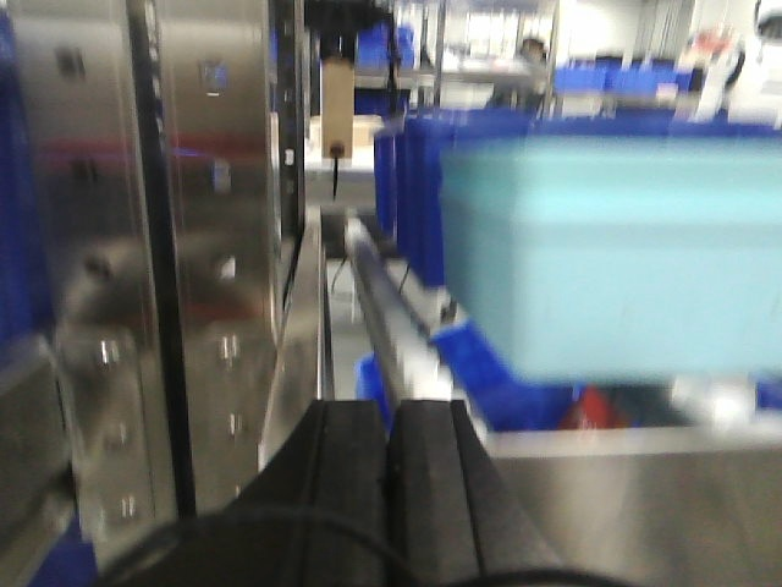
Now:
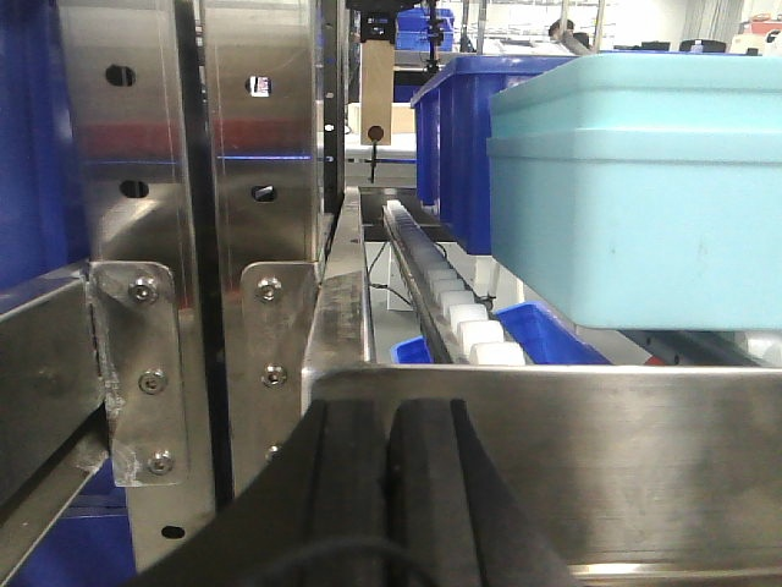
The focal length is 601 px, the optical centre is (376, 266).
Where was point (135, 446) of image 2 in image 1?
[101, 501]
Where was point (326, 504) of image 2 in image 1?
on the gripper
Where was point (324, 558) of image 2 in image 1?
on the gripper
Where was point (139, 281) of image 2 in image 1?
[103, 351]
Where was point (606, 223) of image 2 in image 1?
[540, 289]
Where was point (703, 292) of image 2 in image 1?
[627, 351]
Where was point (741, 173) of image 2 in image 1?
[657, 245]
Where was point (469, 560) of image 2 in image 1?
on the gripper
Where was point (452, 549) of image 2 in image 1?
on the gripper
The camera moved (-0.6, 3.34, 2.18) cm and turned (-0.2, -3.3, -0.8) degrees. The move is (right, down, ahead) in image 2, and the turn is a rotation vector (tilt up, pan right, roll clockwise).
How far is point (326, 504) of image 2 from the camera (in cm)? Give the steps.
Same point in image 1: it moves with the camera, so can't triangulate
Depth by eye ≈ 7.9 cm
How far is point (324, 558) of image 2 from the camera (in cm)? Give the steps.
Same point in image 1: it moves with the camera, so can't triangulate
Depth by eye ≈ 6.9 cm
